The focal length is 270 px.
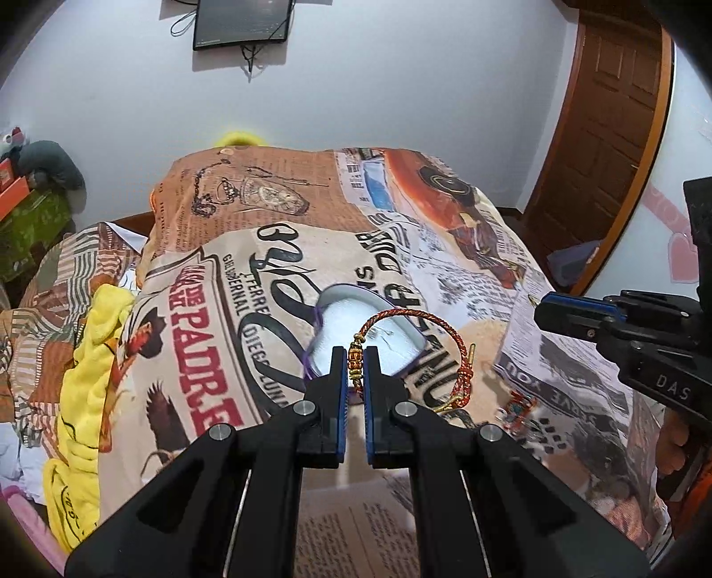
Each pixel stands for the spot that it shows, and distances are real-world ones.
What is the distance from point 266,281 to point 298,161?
451 mm

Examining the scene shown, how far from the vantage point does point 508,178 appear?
1734 mm

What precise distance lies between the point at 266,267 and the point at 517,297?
34.4cm

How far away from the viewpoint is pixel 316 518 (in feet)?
0.396

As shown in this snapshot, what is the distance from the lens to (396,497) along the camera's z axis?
13.7 centimetres

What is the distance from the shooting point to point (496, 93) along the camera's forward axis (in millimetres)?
1210

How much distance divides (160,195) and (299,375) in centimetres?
44.6

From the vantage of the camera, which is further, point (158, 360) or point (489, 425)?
point (158, 360)

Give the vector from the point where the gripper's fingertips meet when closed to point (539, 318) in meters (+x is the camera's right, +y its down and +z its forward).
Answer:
(0.110, -0.015, 0.008)

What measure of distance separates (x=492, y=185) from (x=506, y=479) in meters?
2.110

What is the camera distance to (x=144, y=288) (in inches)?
11.82

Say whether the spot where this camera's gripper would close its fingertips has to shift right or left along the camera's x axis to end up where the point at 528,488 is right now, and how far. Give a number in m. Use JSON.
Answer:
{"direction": "right", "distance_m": 0.043}

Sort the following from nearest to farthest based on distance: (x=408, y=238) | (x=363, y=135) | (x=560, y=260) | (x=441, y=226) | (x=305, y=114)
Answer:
1. (x=408, y=238)
2. (x=441, y=226)
3. (x=305, y=114)
4. (x=363, y=135)
5. (x=560, y=260)

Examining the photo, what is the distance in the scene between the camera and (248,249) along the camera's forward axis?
0.338m

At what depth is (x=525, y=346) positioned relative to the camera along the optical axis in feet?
0.843

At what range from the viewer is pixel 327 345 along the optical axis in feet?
0.715

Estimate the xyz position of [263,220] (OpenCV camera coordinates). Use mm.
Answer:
(-133, -95, 368)

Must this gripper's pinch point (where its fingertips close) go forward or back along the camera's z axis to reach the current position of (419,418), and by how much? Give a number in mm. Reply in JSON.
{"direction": "back", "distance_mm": 57}

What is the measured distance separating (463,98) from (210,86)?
1.319 meters

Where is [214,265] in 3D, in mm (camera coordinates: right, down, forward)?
(-187, -28, 325)

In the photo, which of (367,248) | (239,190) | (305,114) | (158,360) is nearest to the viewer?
(158,360)

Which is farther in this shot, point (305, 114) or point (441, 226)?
point (305, 114)

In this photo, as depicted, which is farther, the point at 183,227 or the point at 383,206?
the point at 383,206

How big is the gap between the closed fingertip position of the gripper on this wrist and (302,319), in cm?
12.8

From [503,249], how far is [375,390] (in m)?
0.543

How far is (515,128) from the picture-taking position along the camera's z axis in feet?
4.680

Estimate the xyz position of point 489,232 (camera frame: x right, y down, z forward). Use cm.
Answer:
(29.5, -12.0, 54.8)
